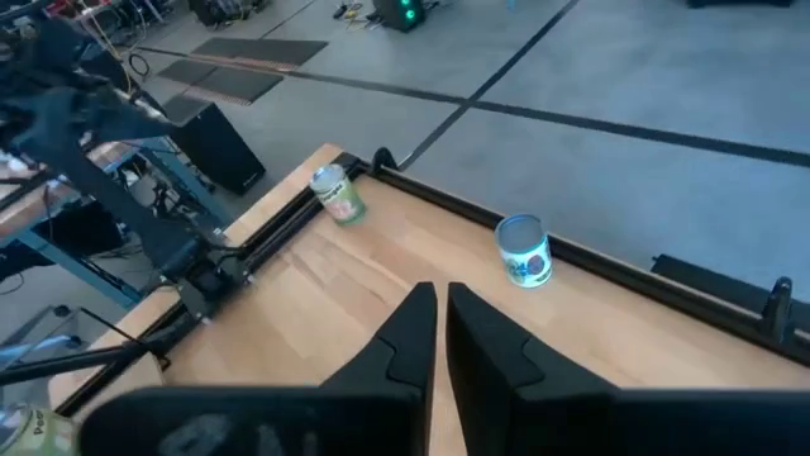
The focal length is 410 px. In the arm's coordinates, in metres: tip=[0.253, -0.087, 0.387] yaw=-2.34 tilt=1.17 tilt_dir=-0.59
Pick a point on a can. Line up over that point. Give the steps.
Can: at (522, 238)
Spot straight below the gripper: below the image
Gap right in the image ≈ 0.014 m
Gap up in the image ≈ 0.289 m
Image right, in the arm's axes = (cos(yaw), sin(yaw)) = (cos(-2.34), sin(-2.34)) = (-0.696, -0.718)
Image up, in the arm's axes = (-sin(yaw), cos(yaw)) = (0.718, -0.696)
Move = gap right × image right + gap up × image up = 0.014 × (-0.696, -0.718) + 0.289 × (0.718, -0.696) = (0.198, -0.211) m
Target = tip + move = (0.253, -0.087) + (0.198, -0.211) = (0.451, -0.298) m
Distance to move = √(0.198² + (-0.211)²) = 0.289 m
Lined up already (within 0.02 m)? 0.289 ≥ 0.02, so no
